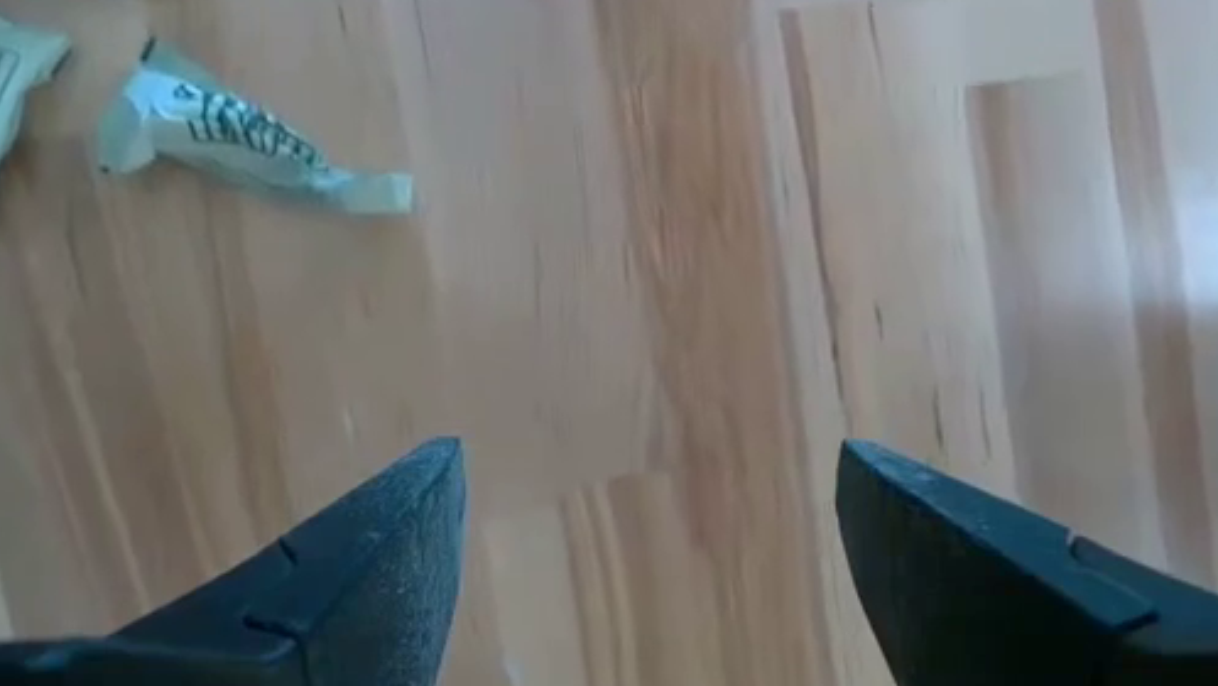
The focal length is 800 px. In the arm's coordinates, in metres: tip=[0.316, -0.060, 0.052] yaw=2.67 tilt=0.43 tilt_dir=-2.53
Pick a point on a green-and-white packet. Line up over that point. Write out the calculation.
Green-and-white packet: at (177, 118)
Where the gripper would land: (565, 424)
Error right in the picture ≈ -0.074 m
Error up in the picture ≈ 0.057 m
Picture right, in the arm's axes = (cos(yaw), sin(yaw)) = (cos(2.67), sin(2.67)) = (-0.891, 0.454)
Picture up, in the arm's axes = (-sin(yaw), cos(yaw)) = (-0.454, -0.891)
Move = error right * picture right + error up * picture up = -0.074 * (-0.891, 0.454) + 0.057 * (-0.454, -0.891) = (0.040, -0.084) m
Target = tip + move = (0.316, -0.060) + (0.040, -0.084) = (0.356, -0.144) m
Length of the move = sqrt(0.040^2 + (-0.084)^2) = 0.093 m
Already lined up (within 0.02 m)? 0.093 >= 0.02, so no
